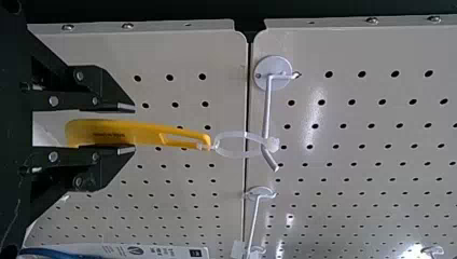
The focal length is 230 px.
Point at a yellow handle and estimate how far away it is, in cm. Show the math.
Position in the image: (93, 132)
Endpoints: (66, 132), (208, 135)
Size in the image = sqrt((208 - 66)^2 + (135 - 132)^2) = 142 px
Physical size ≈ 9.0 cm
Distance = focal length * physical size / size in the image = 230 * 9.0 / 142 = 14.6 cm
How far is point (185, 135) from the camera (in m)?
0.139
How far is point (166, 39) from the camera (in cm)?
18.6
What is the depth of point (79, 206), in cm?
33.6
